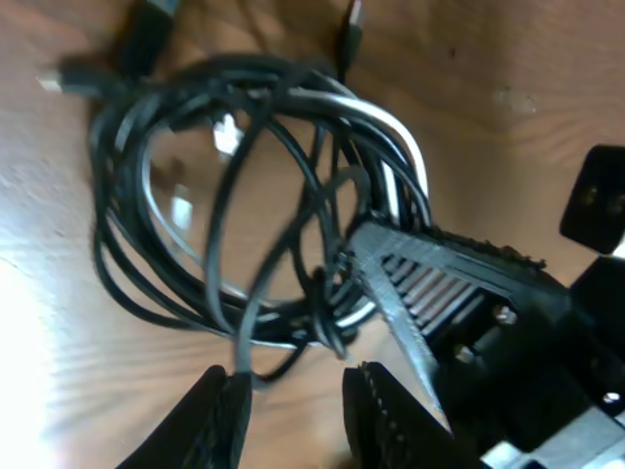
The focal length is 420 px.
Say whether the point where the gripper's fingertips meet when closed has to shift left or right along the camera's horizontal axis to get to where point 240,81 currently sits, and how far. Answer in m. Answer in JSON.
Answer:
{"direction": "left", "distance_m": 0.022}

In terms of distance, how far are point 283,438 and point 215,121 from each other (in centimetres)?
29.9

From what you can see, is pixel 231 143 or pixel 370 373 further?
pixel 231 143

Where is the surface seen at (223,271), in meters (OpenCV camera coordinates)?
(-0.054, 0.023, 0.254)

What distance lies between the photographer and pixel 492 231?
18.45 inches

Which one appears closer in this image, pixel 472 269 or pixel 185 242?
pixel 472 269

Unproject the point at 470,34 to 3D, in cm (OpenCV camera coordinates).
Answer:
(11.3, -14.4, 30.8)

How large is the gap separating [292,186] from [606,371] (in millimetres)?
178

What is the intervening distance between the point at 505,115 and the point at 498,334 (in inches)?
11.42

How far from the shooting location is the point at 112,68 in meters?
0.17

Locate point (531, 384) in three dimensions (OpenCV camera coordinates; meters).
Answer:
(0.077, 0.053, 0.151)

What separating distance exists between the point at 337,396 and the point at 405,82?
0.943 ft

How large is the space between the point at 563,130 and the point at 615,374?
1.354 ft

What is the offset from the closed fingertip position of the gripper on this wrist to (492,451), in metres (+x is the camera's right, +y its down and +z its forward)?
(0.064, 0.036, 0.043)

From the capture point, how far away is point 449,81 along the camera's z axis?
0.32 meters

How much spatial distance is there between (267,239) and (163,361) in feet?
0.32

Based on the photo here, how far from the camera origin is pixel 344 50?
0.779 feet

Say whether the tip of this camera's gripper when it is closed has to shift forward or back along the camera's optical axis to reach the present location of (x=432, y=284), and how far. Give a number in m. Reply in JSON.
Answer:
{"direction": "forward", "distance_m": 0.061}

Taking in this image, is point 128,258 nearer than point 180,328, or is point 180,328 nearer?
point 128,258

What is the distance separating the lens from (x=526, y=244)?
548 mm

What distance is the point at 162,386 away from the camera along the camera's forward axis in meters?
0.26

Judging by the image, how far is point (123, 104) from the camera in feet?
0.56

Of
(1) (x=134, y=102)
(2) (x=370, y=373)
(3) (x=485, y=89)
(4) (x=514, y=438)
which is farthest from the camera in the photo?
(3) (x=485, y=89)

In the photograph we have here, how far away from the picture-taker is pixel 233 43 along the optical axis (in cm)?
20.1

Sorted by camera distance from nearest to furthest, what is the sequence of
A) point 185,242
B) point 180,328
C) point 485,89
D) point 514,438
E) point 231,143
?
point 514,438, point 231,143, point 185,242, point 180,328, point 485,89

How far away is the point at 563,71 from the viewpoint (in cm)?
41.8

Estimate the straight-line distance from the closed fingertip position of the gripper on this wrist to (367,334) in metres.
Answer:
0.31
